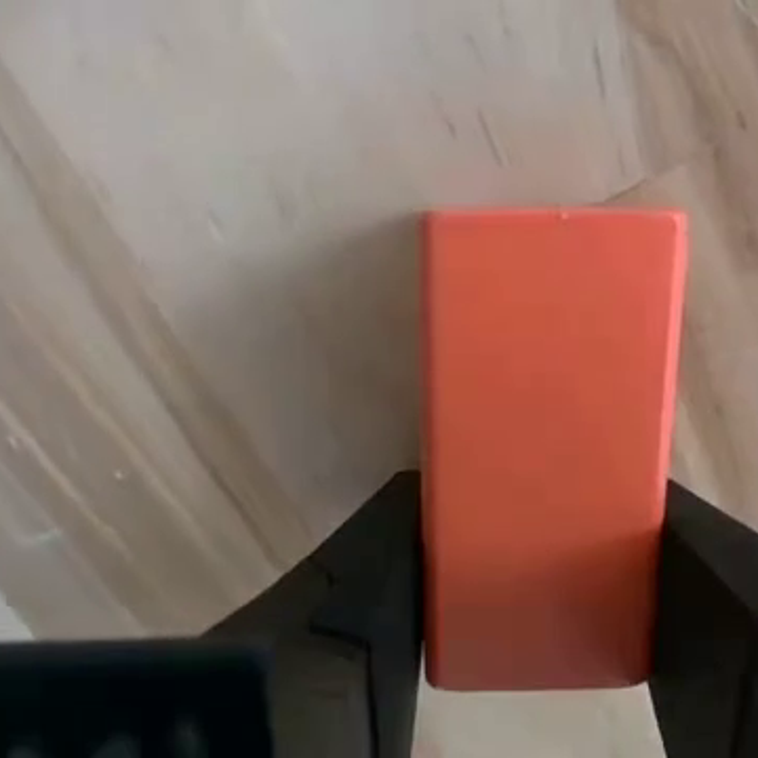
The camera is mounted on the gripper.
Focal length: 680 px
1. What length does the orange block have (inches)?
2.3 inches
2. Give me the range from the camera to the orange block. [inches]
2.9 inches
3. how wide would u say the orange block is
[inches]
1.1 inches
